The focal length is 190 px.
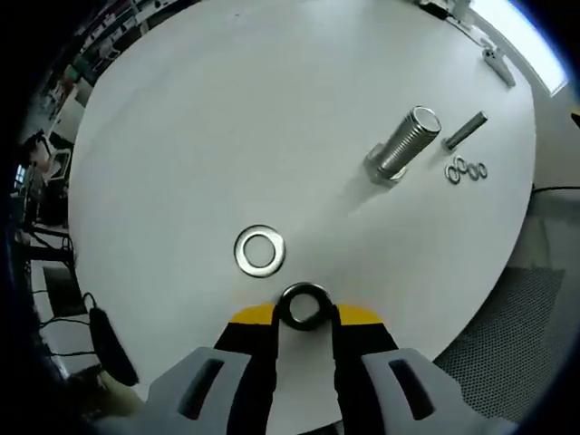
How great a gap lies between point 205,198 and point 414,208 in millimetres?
166

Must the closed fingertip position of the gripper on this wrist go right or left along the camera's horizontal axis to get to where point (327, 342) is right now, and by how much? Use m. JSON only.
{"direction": "right", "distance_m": 0.022}

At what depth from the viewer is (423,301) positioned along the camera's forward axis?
12.3 cm

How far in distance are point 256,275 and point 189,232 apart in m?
0.07

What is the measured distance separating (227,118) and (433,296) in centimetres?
23.8

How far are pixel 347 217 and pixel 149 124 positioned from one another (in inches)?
9.66

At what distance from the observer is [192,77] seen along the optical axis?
0.535ft

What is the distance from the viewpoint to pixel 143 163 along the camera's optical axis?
14.8 centimetres

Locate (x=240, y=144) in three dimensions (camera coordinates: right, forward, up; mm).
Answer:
(-50, 145, 64)

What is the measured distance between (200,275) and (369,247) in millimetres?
129

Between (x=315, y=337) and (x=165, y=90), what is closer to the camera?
(x=315, y=337)

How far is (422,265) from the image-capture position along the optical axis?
0.417 ft

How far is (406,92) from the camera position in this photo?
150 millimetres

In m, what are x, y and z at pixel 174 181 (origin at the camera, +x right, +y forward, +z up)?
(-0.114, 0.143, 0.036)

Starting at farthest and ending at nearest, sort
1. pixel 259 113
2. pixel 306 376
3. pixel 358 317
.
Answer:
1. pixel 259 113
2. pixel 306 376
3. pixel 358 317

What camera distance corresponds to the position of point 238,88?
15.5 cm

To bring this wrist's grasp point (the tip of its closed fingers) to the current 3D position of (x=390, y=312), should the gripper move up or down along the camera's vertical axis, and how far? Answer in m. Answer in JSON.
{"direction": "down", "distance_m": 0.018}

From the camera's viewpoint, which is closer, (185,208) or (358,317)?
(358,317)

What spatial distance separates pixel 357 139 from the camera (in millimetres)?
142

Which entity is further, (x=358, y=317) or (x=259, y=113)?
(x=259, y=113)

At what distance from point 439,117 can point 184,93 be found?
0.29 metres

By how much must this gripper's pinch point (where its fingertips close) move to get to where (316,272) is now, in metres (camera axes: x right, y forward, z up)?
(0.013, 0.005, 0.016)

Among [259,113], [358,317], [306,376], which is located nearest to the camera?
[358,317]

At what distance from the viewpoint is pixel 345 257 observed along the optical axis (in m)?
0.13

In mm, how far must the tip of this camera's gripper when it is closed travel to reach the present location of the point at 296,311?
13

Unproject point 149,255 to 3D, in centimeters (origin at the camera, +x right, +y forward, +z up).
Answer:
(-13.9, 13.4, -3.0)

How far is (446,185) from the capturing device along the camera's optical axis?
0.14 metres
